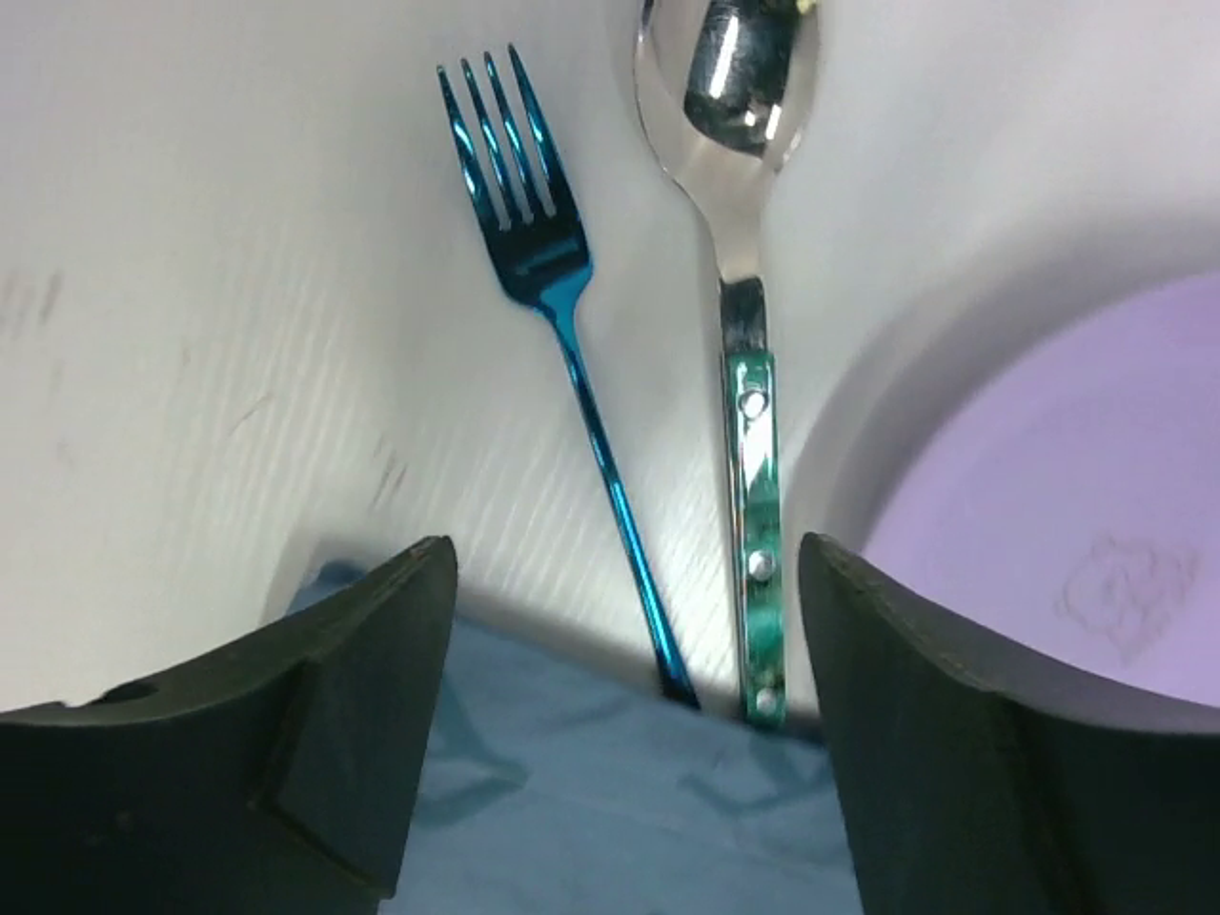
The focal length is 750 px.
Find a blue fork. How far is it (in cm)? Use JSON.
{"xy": [565, 325], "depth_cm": 18.3}
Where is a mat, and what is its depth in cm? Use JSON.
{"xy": [572, 801], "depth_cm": 22.8}
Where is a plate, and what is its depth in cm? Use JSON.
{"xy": [1070, 496], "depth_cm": 21.2}
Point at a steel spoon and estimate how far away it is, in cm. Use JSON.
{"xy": [748, 382], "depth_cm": 18.7}
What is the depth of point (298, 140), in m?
0.169
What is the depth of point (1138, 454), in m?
0.209
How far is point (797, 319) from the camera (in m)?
0.191
